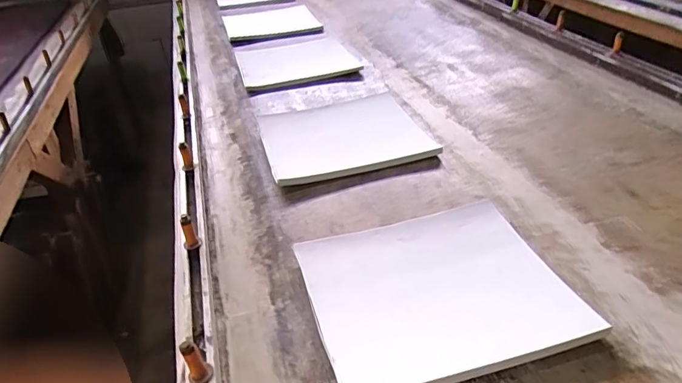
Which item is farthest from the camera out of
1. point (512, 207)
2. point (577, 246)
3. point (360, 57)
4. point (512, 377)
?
point (360, 57)

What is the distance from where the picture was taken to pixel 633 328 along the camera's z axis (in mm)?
484

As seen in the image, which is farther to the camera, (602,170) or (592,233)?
(602,170)

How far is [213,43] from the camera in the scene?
1329 millimetres

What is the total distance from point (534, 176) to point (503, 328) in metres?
0.328

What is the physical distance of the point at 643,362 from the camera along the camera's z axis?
454mm

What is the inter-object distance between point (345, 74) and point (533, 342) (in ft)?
2.511

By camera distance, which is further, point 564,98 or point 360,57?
point 360,57

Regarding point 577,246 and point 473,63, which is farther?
point 473,63

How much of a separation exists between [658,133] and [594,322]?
493mm

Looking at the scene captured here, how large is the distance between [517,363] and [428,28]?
43.89 inches

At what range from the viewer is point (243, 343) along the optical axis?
50.6 centimetres

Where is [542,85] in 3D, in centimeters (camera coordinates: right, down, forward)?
(42.5, -22.4, 100.7)

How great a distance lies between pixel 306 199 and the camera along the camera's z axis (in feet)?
2.351

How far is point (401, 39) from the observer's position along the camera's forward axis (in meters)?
1.324

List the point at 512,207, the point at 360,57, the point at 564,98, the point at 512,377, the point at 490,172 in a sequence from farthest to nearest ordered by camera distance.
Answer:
1. the point at 360,57
2. the point at 564,98
3. the point at 490,172
4. the point at 512,207
5. the point at 512,377

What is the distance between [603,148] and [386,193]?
1.215ft

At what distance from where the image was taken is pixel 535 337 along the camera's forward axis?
1.511 ft

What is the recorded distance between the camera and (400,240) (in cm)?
58.9

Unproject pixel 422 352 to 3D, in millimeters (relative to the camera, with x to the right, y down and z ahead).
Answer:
(78, 154, 458)

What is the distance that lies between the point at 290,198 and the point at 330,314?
0.253 m

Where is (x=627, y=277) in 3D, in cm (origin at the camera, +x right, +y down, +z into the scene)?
(32.4, 9.8, 54.2)

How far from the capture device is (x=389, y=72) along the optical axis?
1.111 metres
